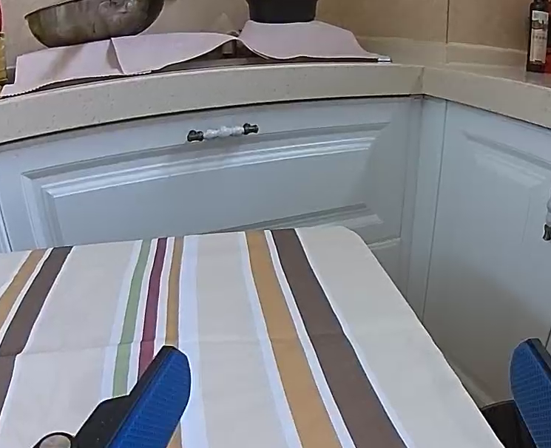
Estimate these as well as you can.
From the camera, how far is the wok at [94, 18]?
75.6 cm
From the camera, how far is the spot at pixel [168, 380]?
10.8 cm
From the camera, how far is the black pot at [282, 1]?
94.4 cm
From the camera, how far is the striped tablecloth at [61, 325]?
38.8 cm
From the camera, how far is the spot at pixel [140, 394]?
9.5 cm
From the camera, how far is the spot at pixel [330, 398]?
30.0 cm
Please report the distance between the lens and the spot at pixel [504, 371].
77.4 cm
